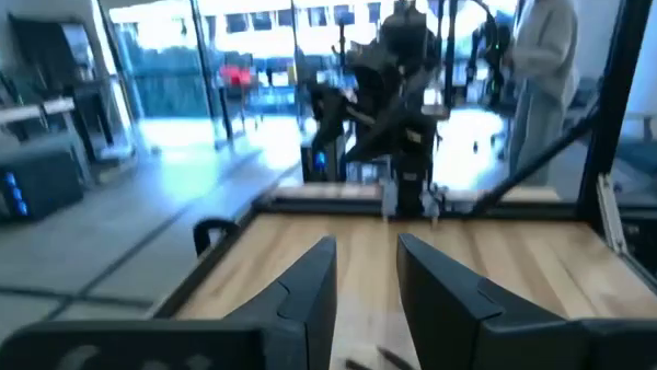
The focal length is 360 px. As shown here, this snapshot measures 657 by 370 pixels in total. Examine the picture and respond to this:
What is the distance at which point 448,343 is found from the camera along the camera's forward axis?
6.9 cm

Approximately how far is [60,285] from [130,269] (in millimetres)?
352

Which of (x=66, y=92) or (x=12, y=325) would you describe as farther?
(x=66, y=92)

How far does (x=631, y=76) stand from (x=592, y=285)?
37.4 cm

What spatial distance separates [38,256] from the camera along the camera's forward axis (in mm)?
2223

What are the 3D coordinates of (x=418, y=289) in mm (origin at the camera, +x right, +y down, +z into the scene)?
(22, 25, 84)

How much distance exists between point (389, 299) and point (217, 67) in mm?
4356

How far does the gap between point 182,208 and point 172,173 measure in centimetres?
88.8

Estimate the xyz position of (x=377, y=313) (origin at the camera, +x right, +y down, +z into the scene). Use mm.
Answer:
(74, 194, 530)

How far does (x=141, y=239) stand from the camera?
237.8 centimetres

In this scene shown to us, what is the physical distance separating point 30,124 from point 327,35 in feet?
9.656

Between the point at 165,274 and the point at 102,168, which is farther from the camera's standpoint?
the point at 102,168

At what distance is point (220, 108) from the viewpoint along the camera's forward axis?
4.473 meters

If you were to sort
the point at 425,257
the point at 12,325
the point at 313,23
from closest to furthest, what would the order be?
1. the point at 425,257
2. the point at 12,325
3. the point at 313,23

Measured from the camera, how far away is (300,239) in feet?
2.440

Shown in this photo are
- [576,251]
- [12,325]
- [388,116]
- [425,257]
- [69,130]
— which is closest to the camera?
[425,257]

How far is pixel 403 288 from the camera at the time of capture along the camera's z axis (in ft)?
0.316

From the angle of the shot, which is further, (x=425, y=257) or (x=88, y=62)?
(x=88, y=62)

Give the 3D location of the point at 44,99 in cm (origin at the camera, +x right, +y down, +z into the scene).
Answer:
(-236.8, -71.6, 295.6)

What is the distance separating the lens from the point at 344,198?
0.891 meters

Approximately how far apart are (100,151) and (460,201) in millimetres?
4079

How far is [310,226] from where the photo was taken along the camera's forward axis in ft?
2.600

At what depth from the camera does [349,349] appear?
47.0cm
